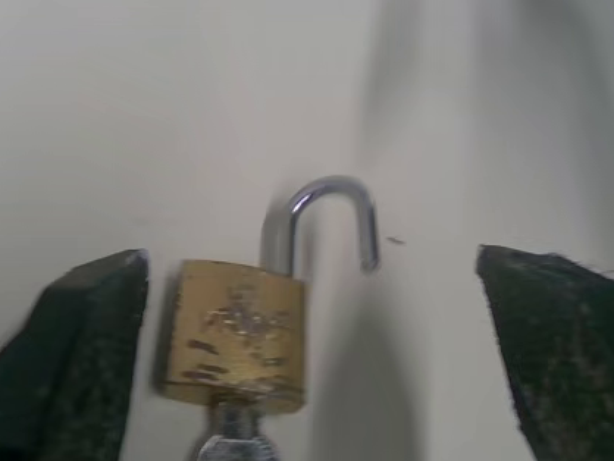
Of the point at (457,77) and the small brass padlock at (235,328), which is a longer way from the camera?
the point at (457,77)
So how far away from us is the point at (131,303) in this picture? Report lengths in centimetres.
roughly 8.9 cm
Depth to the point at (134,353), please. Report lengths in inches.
roughly 3.6 in
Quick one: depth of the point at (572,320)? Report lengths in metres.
roughly 0.076 m
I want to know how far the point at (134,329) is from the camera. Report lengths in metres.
roughly 0.090 m
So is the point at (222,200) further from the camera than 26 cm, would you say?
no
